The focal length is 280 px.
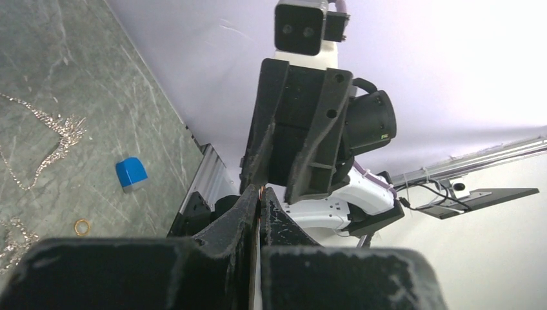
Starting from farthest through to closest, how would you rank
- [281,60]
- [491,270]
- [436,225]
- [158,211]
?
[491,270]
[436,225]
[158,211]
[281,60]

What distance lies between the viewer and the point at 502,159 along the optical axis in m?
0.719

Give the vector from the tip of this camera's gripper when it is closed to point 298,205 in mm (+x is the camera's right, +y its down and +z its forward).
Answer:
(56, 75, 386)

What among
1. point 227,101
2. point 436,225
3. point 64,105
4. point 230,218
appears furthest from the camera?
point 436,225

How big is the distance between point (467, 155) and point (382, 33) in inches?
16.41

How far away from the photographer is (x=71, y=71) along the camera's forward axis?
0.423 metres

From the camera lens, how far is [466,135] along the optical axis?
2.343 ft

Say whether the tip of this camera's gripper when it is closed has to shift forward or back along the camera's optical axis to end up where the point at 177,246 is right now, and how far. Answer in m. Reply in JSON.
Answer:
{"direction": "back", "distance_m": 0.115}

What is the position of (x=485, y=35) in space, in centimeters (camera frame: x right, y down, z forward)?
(45.0, -25.5, 58.2)

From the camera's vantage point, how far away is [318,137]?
18.9 centimetres

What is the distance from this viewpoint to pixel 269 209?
103 mm

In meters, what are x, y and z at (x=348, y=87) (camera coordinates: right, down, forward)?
(0.057, -0.052, 0.210)

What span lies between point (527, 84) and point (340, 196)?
1.820 feet

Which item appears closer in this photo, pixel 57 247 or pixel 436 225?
pixel 57 247

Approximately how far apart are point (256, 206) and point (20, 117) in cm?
38.1

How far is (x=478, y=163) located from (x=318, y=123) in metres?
0.745

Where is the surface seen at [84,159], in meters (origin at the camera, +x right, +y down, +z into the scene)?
(-0.271, 0.004, 0.397)

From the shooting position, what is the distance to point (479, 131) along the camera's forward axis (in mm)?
706

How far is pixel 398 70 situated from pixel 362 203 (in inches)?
13.61

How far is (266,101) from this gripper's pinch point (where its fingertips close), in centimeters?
8.1

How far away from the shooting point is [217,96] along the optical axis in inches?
27.98

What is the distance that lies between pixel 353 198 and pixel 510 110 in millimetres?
522

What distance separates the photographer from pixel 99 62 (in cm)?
48.2

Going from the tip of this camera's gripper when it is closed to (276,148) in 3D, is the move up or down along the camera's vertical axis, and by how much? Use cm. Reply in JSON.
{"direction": "up", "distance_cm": 2.4}

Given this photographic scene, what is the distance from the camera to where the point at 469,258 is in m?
0.970

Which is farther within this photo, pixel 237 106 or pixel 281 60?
pixel 237 106

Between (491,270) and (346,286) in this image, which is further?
(491,270)
